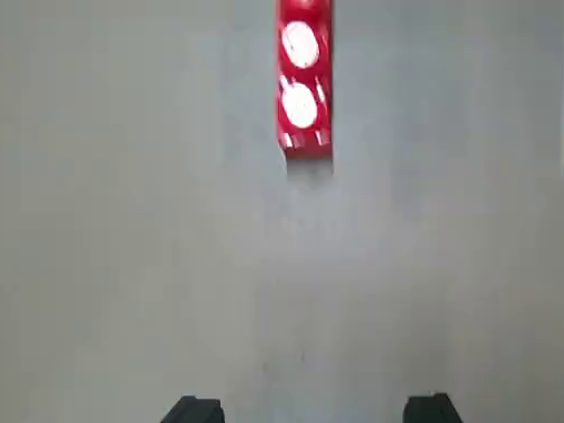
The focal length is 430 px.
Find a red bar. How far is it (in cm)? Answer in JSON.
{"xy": [304, 38], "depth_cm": 24.7}
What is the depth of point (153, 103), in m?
0.28
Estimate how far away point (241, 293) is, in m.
0.29
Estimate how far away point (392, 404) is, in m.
0.30
